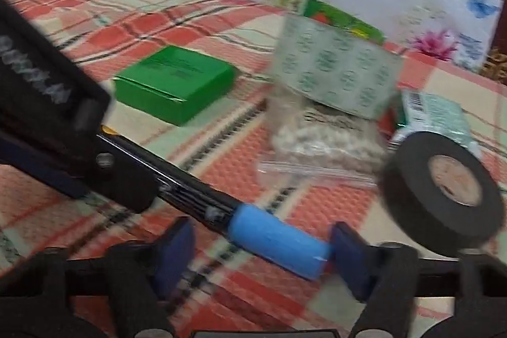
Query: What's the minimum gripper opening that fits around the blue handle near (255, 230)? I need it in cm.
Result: 1.6 centimetres
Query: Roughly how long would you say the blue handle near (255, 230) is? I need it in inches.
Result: 1.6 inches
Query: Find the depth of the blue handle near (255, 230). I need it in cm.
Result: 14.3 centimetres
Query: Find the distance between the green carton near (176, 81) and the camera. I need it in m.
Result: 0.221 metres
